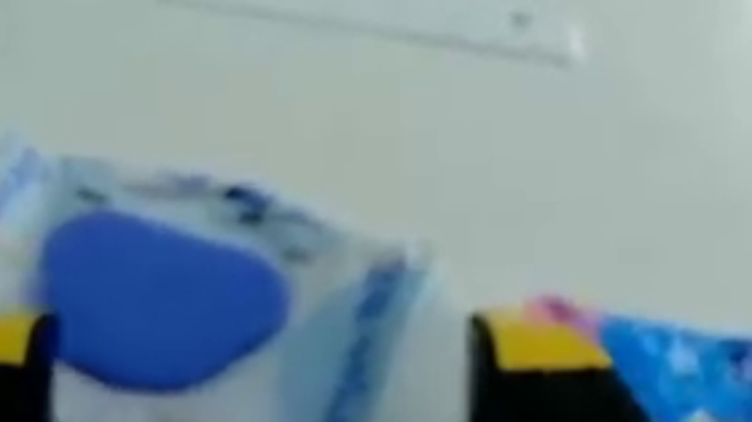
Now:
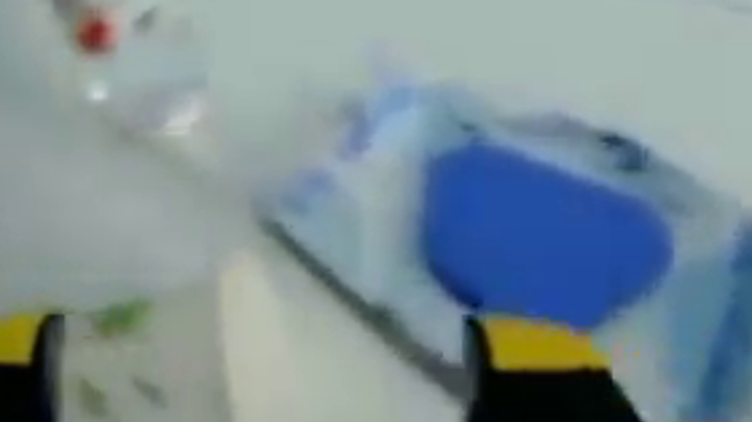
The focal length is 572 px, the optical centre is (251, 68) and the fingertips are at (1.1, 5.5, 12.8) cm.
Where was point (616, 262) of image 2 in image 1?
[228, 314]
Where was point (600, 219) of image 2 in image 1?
[211, 273]
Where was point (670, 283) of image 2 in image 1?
[286, 332]
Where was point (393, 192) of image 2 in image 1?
[15, 263]
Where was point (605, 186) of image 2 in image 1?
[217, 241]
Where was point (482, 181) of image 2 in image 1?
[95, 247]
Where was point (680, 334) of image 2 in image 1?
[294, 385]
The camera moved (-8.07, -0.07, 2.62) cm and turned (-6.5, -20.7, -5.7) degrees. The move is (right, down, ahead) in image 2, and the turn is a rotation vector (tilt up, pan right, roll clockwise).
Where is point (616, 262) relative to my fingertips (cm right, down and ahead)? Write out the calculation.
Match in image 1: (228, 314)
Lens distortion: too large to triangulate
Estimated depth: about 16.7 cm
Right of the camera: about 13.2 cm
Down from the camera: about 7.0 cm
Offset = (right, down, depth) - fingertips = (13.2, 7.0, 16.7) - (1.1, 5.5, 12.8) = (12.1, 1.5, 3.9) cm
Would the fingertips close on that exact spot? no
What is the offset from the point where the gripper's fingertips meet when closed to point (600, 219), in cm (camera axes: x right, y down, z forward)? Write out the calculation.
Match in image 1: (211, 273)
Lens distortion: too large to triangulate
Estimated depth: about 18.4 cm
Right of the camera: about 13.4 cm
Down from the camera: about 5.8 cm
Offset = (right, down, depth) - fingertips = (13.4, 5.8, 18.4) - (1.1, 5.5, 12.8) = (12.3, 0.3, 5.6) cm
Would the fingertips close on that exact spot? no
